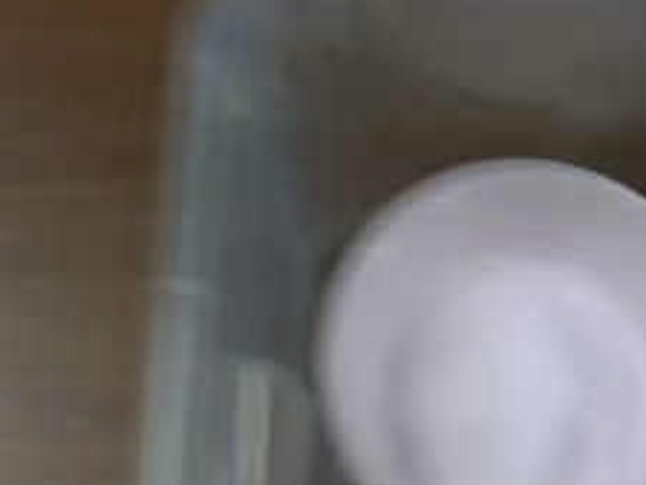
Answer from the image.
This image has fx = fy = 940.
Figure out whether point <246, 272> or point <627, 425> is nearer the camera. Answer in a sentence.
It's point <627, 425>.
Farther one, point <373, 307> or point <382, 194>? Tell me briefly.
Point <382, 194>, I'd say.
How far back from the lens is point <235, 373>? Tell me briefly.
Looks like 317 mm.
